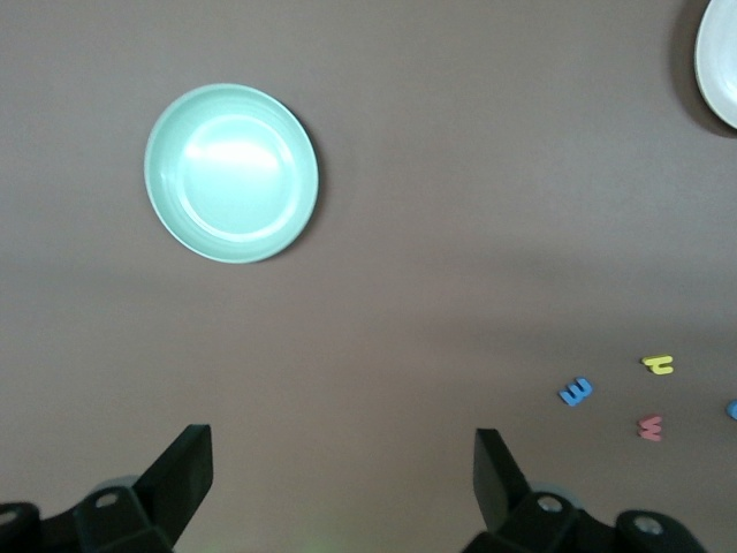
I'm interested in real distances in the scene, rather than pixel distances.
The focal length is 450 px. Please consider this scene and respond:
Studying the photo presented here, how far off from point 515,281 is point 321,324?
24.8 centimetres

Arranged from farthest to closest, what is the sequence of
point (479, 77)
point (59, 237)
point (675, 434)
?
point (675, 434) > point (59, 237) > point (479, 77)

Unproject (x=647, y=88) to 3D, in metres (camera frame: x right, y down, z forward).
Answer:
(0.315, -0.221, 0.505)

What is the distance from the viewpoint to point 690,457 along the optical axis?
0.597 m

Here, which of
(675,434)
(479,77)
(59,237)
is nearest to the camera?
(479,77)

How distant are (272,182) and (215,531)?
1.646 ft

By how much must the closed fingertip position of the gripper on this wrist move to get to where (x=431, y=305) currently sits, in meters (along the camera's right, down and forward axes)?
(0.085, -0.032, 0.397)

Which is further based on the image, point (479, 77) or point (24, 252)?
point (24, 252)

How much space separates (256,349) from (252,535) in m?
0.284

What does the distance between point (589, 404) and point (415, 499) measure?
0.881ft

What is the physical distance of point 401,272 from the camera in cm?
55.3

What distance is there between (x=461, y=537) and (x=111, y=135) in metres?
0.702

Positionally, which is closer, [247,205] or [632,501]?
[247,205]

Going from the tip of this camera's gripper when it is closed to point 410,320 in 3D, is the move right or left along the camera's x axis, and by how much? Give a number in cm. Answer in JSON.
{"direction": "right", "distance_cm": 5.9}

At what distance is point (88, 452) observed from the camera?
0.617m

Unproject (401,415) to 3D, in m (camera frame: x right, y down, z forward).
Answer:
(0.039, 0.178, 0.594)

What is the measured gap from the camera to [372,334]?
0.571 meters

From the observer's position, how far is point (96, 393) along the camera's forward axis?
59.8 centimetres

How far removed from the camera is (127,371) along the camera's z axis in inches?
23.23

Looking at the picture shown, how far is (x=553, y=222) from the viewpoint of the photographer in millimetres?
537

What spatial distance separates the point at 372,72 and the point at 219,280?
31.1 cm

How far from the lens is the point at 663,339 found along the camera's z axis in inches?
22.22

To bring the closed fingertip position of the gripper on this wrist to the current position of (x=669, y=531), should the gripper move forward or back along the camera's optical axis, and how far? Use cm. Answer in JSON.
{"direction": "back", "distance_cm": 7.1}

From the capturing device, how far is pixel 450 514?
623mm

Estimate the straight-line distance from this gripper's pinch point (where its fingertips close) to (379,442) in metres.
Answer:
0.466

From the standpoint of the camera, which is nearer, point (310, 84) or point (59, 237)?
point (310, 84)

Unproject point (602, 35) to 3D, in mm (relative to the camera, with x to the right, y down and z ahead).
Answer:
(258, -276, 495)
